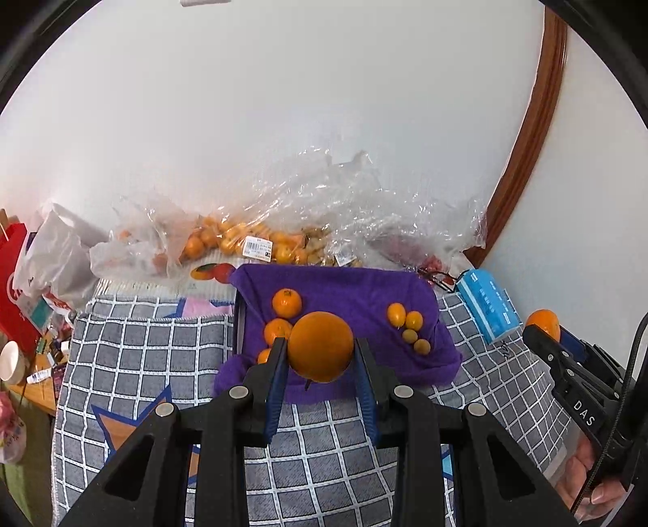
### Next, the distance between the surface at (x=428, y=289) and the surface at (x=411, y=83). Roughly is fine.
~41 cm

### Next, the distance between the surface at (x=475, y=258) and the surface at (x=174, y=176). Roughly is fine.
~84 cm

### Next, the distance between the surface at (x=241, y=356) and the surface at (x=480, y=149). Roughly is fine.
~67 cm

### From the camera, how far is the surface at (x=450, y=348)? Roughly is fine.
~35 cm

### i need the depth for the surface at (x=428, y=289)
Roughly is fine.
~43 cm

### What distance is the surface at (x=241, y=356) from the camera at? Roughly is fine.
~28 cm

